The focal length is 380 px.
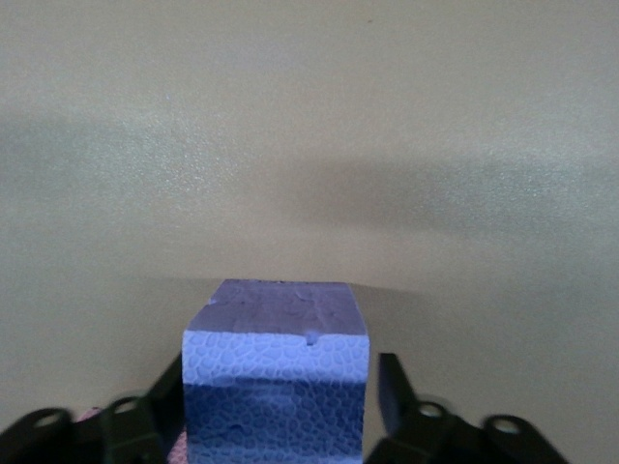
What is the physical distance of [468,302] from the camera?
17.6cm

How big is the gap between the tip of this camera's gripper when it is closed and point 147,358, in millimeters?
74

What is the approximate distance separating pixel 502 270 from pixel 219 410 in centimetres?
13.6

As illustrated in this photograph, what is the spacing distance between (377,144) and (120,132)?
0.376ft

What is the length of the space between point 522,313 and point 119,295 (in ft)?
0.632

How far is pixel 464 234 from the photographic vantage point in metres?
0.171

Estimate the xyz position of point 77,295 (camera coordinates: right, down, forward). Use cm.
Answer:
(-11.3, 2.8, 17.9)

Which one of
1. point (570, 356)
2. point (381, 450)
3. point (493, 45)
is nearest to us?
point (381, 450)

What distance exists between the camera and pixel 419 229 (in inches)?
6.74

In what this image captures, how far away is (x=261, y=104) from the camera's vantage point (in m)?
0.163

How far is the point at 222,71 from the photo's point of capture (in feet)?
0.529

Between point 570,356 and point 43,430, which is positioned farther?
point 570,356

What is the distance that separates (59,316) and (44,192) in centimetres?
6.0

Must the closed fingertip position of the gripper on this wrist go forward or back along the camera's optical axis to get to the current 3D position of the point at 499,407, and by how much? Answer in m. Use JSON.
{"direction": "forward", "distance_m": 0.021}

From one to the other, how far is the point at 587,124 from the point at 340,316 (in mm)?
138

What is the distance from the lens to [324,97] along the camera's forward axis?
16.2 centimetres

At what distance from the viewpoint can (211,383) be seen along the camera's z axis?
4.63 inches

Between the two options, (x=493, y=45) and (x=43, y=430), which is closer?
(x=43, y=430)

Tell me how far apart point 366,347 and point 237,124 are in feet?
0.357

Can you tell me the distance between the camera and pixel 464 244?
0.564 ft

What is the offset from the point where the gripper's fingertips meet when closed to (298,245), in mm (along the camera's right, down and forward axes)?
(4, -58, 9)

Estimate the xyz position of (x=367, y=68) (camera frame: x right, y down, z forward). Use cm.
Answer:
(2.3, -7.2, 16.0)

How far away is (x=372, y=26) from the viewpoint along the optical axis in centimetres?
15.7

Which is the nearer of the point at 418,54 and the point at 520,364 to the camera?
the point at 418,54

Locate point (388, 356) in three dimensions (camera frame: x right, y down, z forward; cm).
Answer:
(3.0, 4.8, 14.9)

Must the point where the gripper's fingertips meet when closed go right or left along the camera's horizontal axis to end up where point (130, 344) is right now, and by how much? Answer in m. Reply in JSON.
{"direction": "left", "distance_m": 0.079}

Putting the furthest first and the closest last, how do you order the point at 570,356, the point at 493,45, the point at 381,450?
1. the point at 570,356
2. the point at 493,45
3. the point at 381,450
